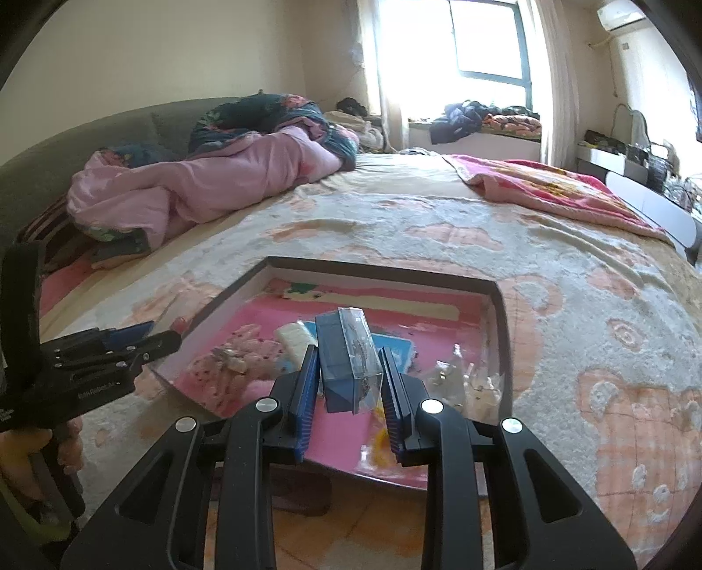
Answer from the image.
is the point at 322,340 further away than 11 inches from cam -> no
Check whether the distance from the camera to the point at 541,162 exceeds 200 inches. -> no
Give me the range from the camera to the point at 495,138. -> Roughly 80.2 inches.
How far from the camera would you say the point at 195,279 is? -> Around 16.3 inches.
